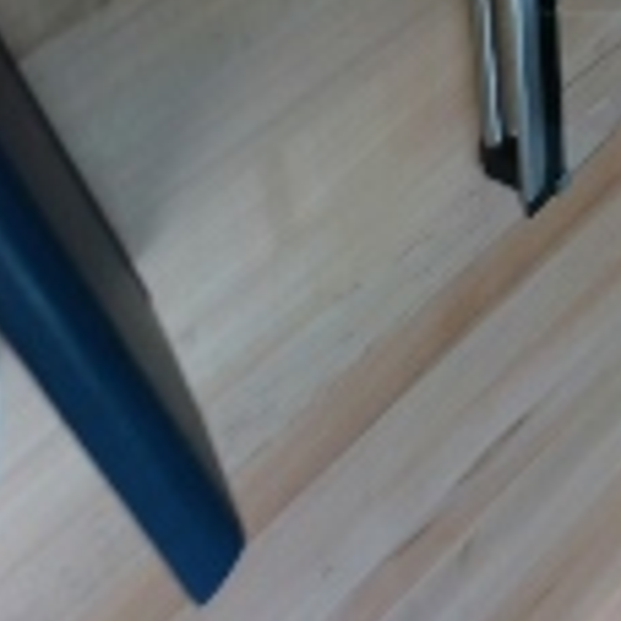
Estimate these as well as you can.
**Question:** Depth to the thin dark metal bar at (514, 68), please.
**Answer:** Its depth is about 12.4 inches.

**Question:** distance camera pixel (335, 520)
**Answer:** The depth is 14.9 inches.

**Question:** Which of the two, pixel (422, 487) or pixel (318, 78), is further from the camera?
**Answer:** Pixel (422, 487) is more distant.

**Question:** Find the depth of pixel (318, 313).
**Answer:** Estimated at 13.1 inches.

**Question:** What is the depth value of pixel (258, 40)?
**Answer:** Approximately 11.1 inches.

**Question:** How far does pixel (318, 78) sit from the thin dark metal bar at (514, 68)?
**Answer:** Somewhere around 3.7 inches.

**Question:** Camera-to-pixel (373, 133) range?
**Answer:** Somewhere near 12.6 inches.

